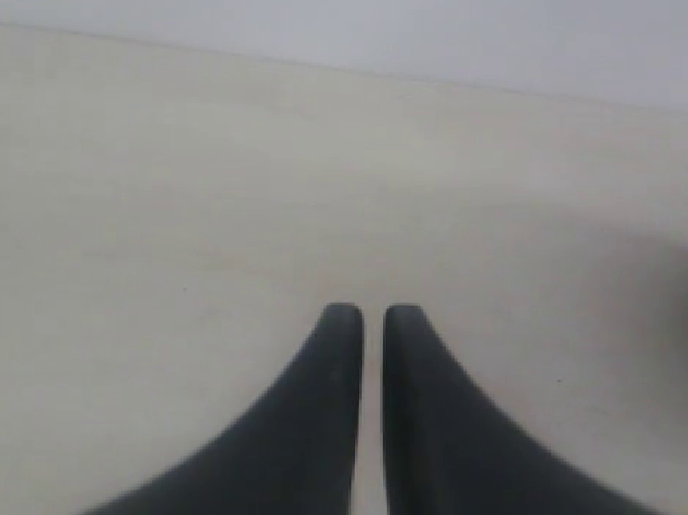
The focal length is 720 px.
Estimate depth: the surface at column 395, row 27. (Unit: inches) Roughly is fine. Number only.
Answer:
25
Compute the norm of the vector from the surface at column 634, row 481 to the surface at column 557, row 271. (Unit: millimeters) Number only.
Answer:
151
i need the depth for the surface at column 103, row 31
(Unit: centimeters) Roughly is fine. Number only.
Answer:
66
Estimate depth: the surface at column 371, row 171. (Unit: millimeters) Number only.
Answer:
526
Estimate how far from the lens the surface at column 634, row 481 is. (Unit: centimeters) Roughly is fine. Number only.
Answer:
33
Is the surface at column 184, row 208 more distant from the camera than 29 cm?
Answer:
yes
